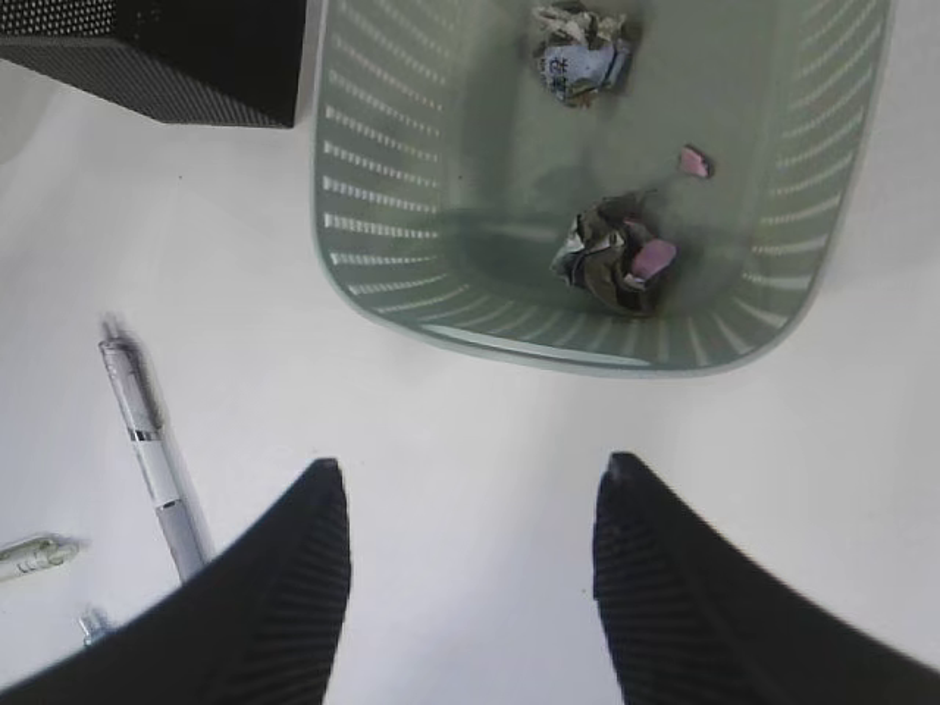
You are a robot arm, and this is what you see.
I'd like to know the vertical offset, gripper frame, from my fingers' line to the pen holder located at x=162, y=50. Use inches. Roughly is fine. Count up as positive.
=> +2
Do I correct left or right to get aligned with the basket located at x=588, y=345?
=> right
camera to the pen holder distance pls
Use inches. Roughly is fine.
=> 10
How far must you still advance to be level with the basket in inches? Roughly is fine.
=> 4
How much do the fingers need to go left or right to get in line with the pen holder in inches? Roughly is fine. Positive means left.
=> +4
